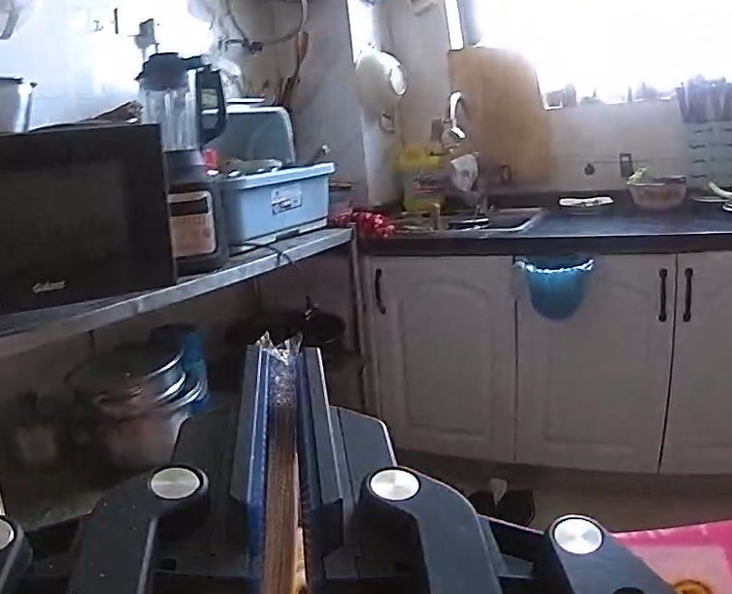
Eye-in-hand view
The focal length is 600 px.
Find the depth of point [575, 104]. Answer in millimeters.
Close to 1832 millimeters.
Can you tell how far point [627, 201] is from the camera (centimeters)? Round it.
Somewhere near 170 centimeters.
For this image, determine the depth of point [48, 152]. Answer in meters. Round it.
Close to 0.74 meters.
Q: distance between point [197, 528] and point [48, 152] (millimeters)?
Straight line: 823 millimeters.
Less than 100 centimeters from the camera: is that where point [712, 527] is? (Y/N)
Y
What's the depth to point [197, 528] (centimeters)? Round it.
About 8 centimeters from the camera.
